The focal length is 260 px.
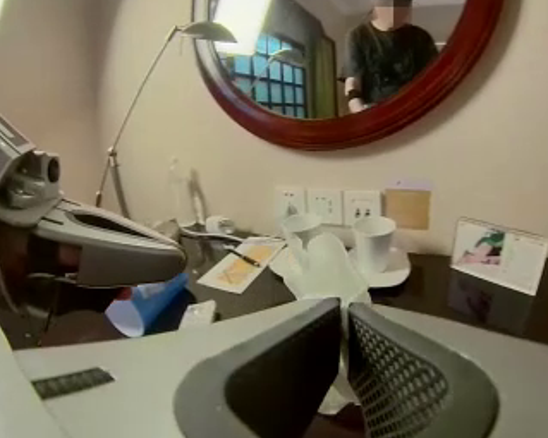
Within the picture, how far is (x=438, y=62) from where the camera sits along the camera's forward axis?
0.343 metres

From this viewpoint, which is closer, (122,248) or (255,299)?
(122,248)

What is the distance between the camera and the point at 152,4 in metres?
0.711

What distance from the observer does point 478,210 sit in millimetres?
417

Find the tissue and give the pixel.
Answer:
[320, 270]

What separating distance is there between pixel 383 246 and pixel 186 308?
14.97 inches

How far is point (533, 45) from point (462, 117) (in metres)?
0.200

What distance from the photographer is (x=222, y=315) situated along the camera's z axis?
467 millimetres

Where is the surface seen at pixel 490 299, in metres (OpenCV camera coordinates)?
(0.351, 0.157, 0.342)

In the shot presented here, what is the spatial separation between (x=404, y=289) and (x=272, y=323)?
42.0 centimetres

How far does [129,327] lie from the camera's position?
0.431 meters

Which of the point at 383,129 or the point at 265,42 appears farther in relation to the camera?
the point at 265,42

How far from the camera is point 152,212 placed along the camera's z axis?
3.408 feet

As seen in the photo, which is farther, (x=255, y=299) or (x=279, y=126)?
(x=279, y=126)

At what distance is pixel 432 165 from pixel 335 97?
24.9cm

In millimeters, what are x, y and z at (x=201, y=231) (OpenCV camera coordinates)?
(-218, 39, 811)

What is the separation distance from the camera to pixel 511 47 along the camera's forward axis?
266 mm

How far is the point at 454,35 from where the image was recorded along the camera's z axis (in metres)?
0.309
